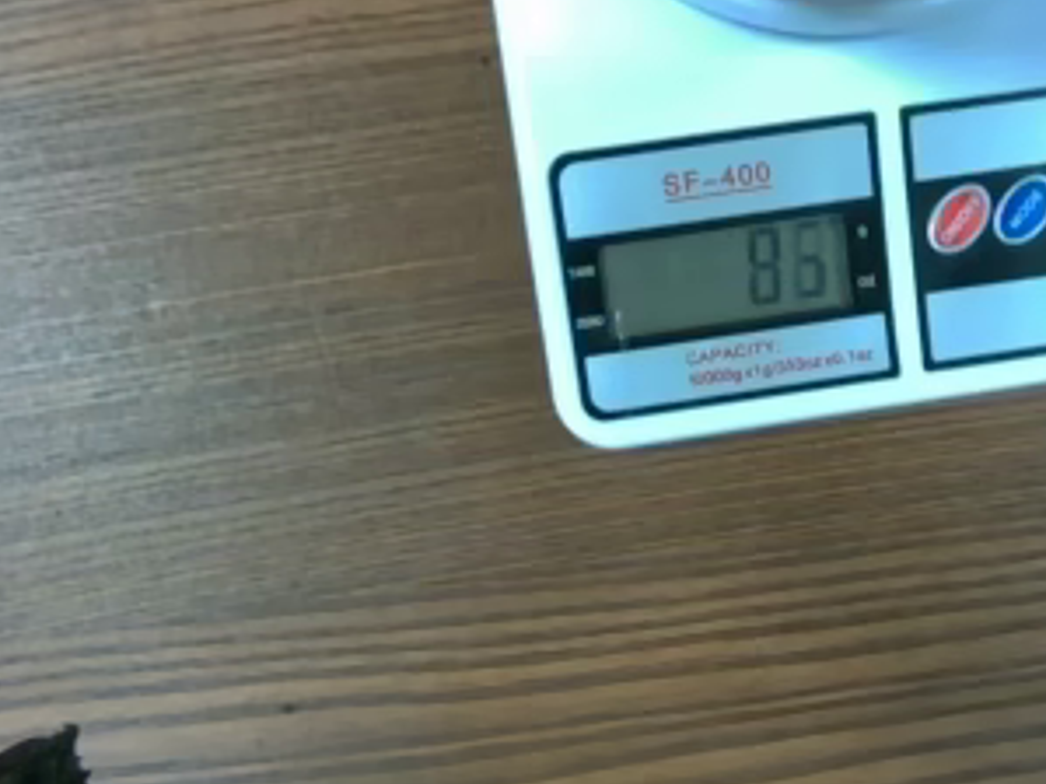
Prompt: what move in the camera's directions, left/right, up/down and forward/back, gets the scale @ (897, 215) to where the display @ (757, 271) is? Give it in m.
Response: Left 0.029 m, down 0.012 m, back 0.000 m.

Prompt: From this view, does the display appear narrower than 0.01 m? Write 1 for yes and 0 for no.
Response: 0

